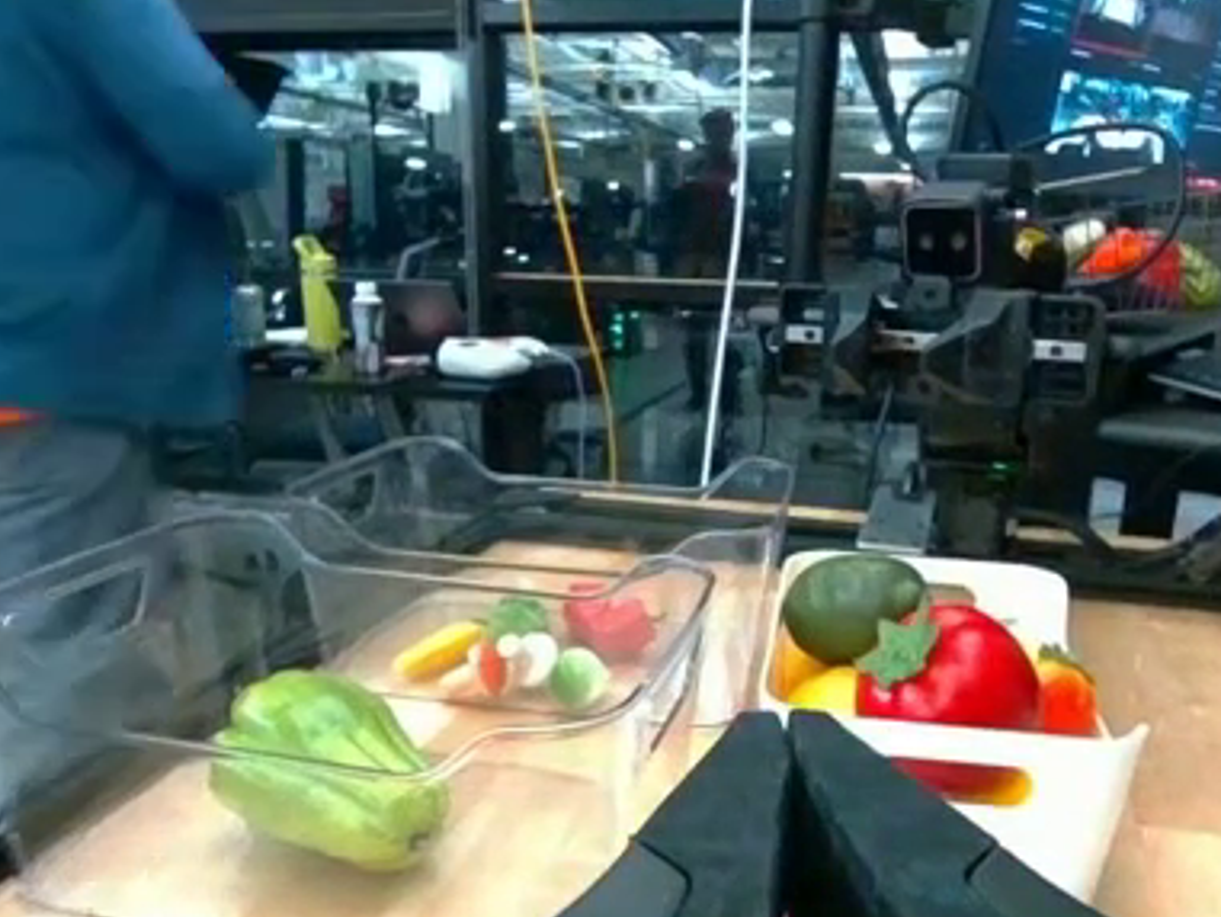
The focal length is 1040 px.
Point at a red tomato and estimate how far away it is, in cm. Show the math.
Location: (946, 674)
Edges: (867, 657), (1033, 671)
Span in pixels = sqrt((1033 - 867)**2 + (671 - 657)**2) = 167 px
Physical span ~ 5.9 cm
Distance from the camera = focal length * physical span / span in pixels = 1040 * 5.9 / 167 = 36.7 cm
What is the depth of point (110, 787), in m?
0.444
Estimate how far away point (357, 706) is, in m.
0.424
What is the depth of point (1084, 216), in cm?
107.7
